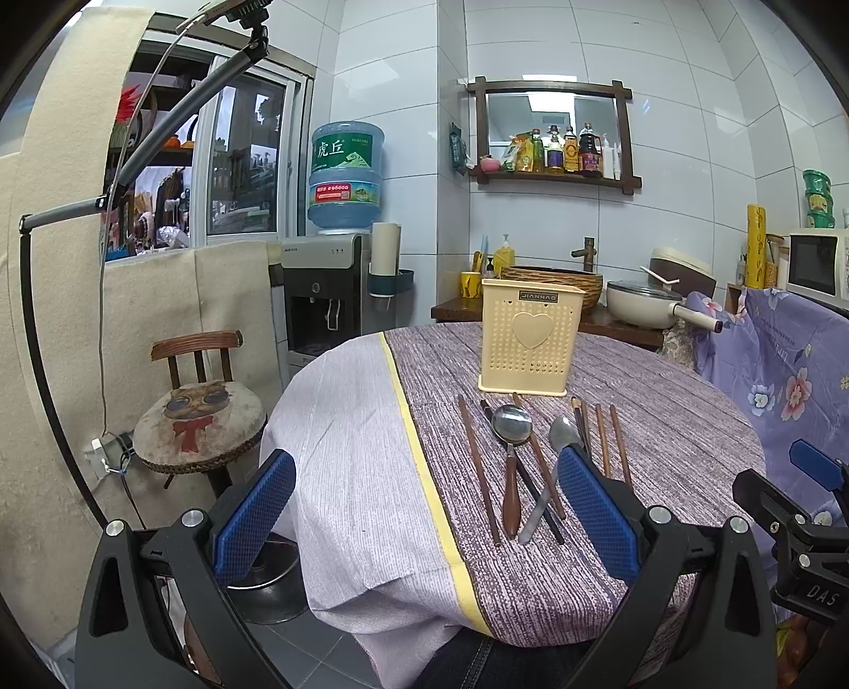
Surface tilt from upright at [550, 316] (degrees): 2
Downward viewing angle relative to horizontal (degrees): 17
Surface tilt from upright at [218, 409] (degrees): 89
